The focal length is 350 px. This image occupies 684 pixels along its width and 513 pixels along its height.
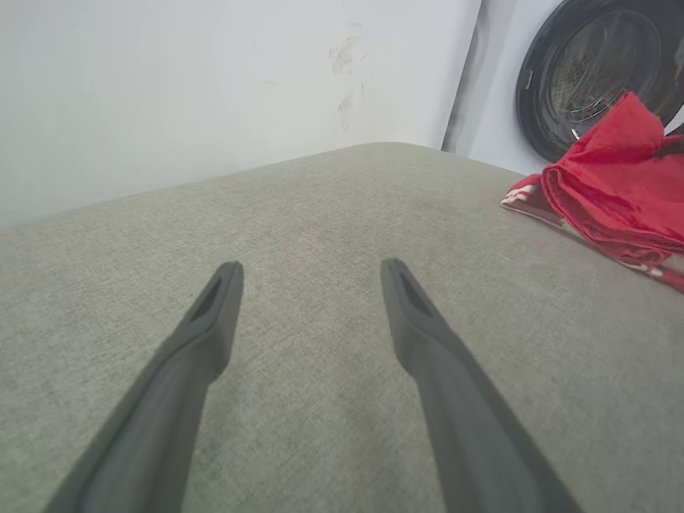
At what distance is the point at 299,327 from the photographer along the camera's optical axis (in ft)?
0.589

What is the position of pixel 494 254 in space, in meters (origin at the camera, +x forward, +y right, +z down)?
(0.284, 0.123, -0.002)

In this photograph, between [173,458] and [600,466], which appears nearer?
[173,458]

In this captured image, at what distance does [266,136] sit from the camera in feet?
1.995

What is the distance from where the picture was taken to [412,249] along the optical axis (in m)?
0.269

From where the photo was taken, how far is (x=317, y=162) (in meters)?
0.433

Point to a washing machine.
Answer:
[608,70]

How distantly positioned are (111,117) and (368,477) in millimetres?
492

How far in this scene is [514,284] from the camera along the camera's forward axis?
0.820 feet

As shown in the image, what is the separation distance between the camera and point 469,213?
35.3cm

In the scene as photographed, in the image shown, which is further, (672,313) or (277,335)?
(672,313)

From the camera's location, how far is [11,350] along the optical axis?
144 millimetres

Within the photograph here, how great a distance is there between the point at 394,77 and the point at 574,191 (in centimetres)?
59.0

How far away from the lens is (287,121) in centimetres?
63.1

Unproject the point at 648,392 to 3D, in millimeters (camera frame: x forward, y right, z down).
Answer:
(183, 160, 71)

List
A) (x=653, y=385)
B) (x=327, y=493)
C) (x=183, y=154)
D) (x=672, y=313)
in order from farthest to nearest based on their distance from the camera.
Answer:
(x=183, y=154), (x=672, y=313), (x=653, y=385), (x=327, y=493)

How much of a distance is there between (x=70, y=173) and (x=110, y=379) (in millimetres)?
394

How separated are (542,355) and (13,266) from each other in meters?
0.310
